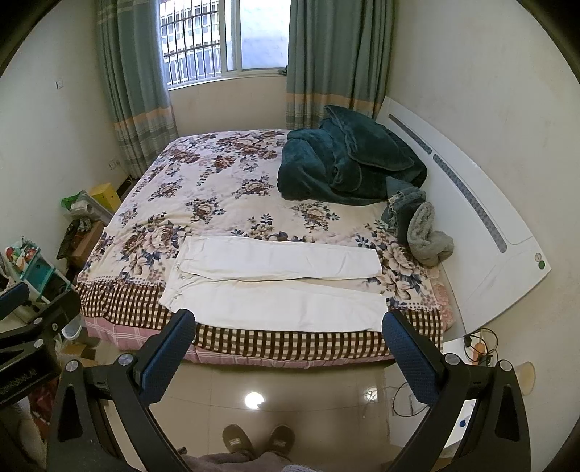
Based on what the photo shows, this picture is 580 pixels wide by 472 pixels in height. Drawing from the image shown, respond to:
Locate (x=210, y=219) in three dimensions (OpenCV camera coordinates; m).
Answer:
(-0.384, -0.129, 1.037)

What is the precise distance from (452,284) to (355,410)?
79.0cm

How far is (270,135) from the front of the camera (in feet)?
5.418

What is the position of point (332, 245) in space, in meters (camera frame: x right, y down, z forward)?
(0.190, 0.000, 0.955)

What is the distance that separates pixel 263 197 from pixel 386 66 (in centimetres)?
163.8

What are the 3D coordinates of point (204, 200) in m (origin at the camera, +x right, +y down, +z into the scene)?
(-0.455, -0.241, 1.125)

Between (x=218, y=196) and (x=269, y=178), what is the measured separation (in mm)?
325

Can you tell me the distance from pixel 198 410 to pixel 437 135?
197.8cm

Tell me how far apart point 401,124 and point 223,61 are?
1684 millimetres

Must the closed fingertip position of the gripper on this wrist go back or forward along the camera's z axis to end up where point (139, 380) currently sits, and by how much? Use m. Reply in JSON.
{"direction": "back", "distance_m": 0.070}

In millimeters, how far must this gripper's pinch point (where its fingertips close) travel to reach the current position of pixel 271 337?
625

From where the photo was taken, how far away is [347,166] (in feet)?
3.387

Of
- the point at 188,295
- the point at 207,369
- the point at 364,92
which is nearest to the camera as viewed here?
the point at 188,295

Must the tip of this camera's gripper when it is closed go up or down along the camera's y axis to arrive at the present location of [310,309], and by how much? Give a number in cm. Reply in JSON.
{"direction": "down", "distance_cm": 18.7}

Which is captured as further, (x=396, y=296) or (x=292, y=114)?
(x=292, y=114)

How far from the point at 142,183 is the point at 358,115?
1530mm

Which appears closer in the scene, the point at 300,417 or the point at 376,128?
the point at 300,417

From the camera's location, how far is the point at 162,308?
71.2cm

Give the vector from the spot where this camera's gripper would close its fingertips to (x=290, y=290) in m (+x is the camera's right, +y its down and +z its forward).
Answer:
(0.005, 0.128, 0.678)

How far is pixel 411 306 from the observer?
2.507 feet

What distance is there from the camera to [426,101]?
0.993 metres

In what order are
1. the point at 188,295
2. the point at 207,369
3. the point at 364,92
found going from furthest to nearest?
the point at 364,92 → the point at 207,369 → the point at 188,295

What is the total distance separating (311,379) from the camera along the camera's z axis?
3.231 feet

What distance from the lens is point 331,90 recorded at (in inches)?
63.23

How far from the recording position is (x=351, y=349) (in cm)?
69.7

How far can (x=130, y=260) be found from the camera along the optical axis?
854 mm
